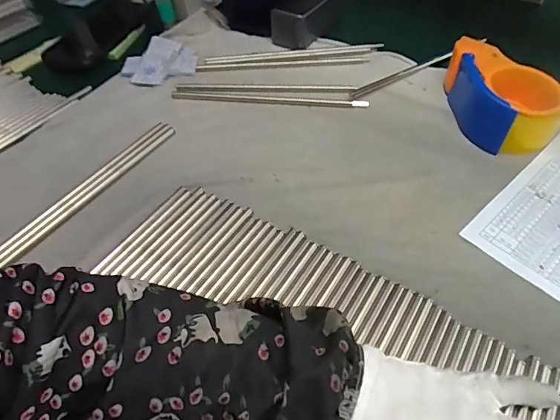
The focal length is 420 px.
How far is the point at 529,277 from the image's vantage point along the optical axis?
333 millimetres

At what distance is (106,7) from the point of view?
686 mm

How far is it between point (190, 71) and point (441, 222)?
0.38m

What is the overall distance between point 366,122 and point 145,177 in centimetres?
24.3

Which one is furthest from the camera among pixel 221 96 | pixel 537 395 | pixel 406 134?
pixel 221 96

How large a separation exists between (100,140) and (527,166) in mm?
452

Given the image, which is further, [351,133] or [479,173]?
[351,133]

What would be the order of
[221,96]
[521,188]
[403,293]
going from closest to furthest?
[403,293]
[521,188]
[221,96]

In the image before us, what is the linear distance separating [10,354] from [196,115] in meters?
0.34

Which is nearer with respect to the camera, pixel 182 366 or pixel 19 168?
pixel 182 366

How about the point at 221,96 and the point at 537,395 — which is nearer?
the point at 537,395

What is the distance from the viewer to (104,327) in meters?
0.23

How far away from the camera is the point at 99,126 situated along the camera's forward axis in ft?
1.61

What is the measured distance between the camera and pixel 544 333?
0.30 metres

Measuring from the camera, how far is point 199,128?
0.49 meters

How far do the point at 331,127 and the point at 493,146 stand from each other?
169mm

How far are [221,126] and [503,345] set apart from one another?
35.2cm

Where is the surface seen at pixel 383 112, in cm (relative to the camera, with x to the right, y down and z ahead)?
(11.9, -11.2, 48.0)

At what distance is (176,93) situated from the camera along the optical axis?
1.718 ft

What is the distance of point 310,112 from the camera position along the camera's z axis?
0.50 metres

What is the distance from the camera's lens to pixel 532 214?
0.37 meters

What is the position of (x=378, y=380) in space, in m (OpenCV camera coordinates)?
(0.057, 0.098, 0.241)

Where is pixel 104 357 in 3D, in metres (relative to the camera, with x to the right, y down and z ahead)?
(-0.091, 0.077, 0.225)
